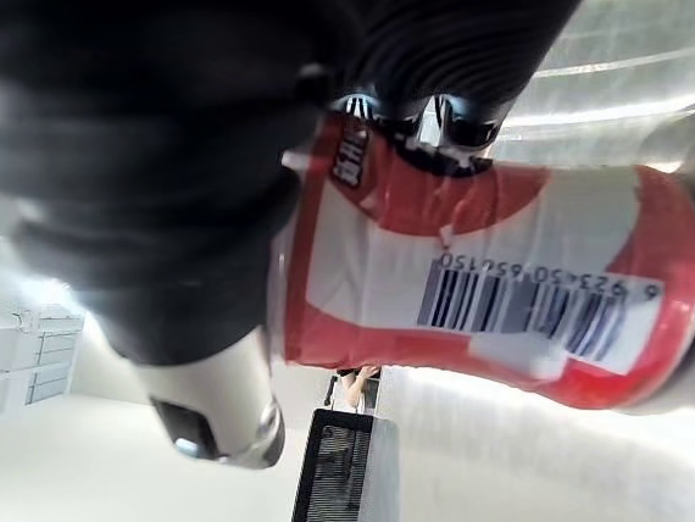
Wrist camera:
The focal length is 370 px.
Does the camera see pixel [570, 453] at a greater distance than pixel [312, 283]? Yes or no? yes
please estimate depth for pixel [474, 357]
Roughly is fine. 81 mm
Say the depth of pixel [392, 299]. Roughly is fine. 77 mm
Range to pixel [423, 78]? Roughly is fine. 83 mm
Say the depth of pixel [187, 433]. Roughly is fine. 77 mm
Estimate depth: pixel [440, 361]. Roughly is fine. 83 mm
